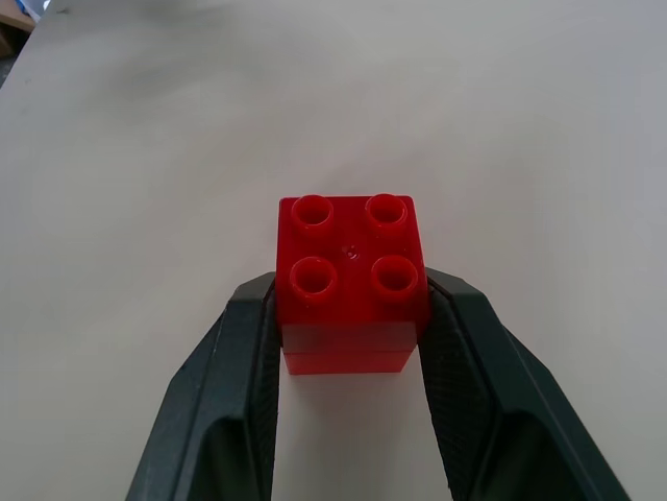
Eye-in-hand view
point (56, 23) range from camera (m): 0.22
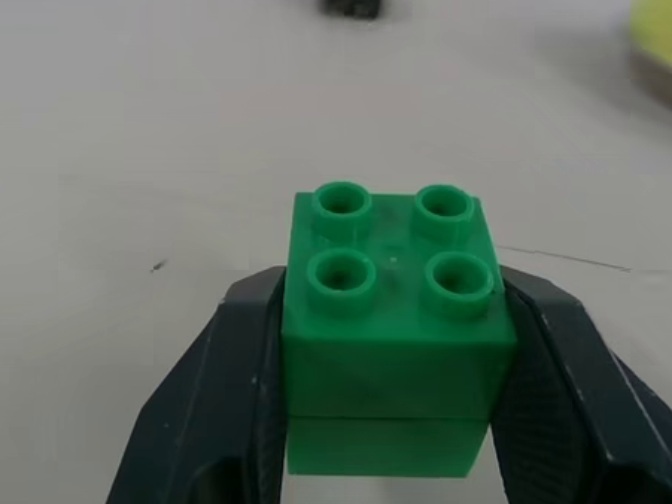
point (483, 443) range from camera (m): 0.10
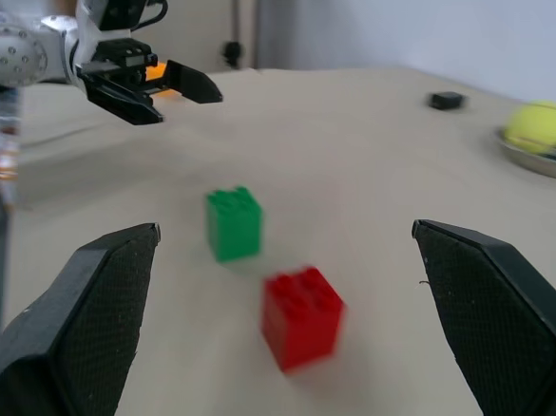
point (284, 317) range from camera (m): 0.18
